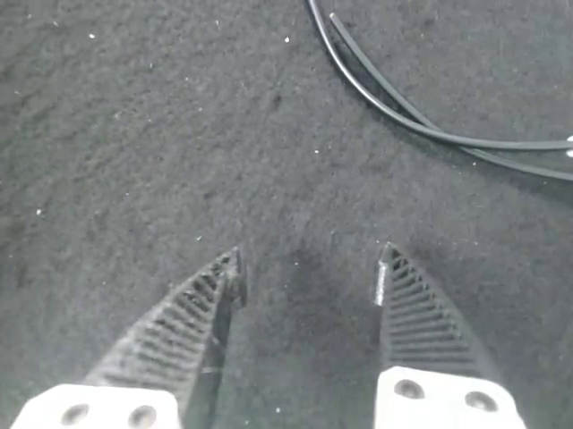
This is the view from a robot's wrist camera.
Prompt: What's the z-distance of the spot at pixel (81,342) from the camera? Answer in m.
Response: Maybe 0.145 metres.

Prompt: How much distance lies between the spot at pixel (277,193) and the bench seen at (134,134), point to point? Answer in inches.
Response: Close to 2.3 inches.

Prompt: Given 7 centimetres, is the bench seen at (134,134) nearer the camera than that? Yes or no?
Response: no

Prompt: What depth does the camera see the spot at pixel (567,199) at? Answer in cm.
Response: About 14.7 centimetres from the camera.

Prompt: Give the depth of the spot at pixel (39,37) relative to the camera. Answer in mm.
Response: 156 millimetres or so.

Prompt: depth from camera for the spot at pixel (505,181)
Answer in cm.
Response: 14.8 centimetres, roughly.

